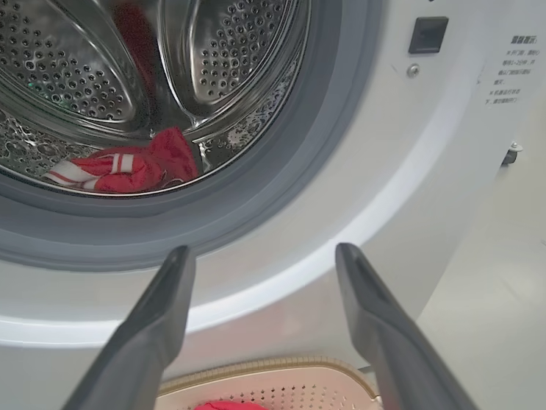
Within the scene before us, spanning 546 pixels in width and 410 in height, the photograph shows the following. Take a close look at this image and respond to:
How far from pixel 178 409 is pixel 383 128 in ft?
1.13

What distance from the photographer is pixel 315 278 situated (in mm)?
322

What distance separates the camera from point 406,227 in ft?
1.05

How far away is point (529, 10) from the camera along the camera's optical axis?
0.21 metres

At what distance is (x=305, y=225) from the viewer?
0.998ft

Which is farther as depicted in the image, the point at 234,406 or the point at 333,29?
the point at 234,406

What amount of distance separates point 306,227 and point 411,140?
0.345ft

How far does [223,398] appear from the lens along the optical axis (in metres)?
0.38

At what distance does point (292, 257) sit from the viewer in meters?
0.32

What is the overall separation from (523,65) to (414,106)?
0.224 feet

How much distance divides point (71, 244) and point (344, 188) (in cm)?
21.2

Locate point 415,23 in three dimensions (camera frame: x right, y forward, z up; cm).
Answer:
(8.4, 21.4, 10.7)

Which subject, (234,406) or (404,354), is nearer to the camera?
(404,354)

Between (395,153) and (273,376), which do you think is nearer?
(395,153)

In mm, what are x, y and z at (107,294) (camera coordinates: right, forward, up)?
(-135, 286, -74)

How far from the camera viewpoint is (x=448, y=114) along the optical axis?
0.25 meters

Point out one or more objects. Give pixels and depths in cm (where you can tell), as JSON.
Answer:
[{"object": "machine", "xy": [264, 250], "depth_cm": 31.2}, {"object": "steel drum", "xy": [30, 58]}]

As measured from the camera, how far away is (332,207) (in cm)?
29.8
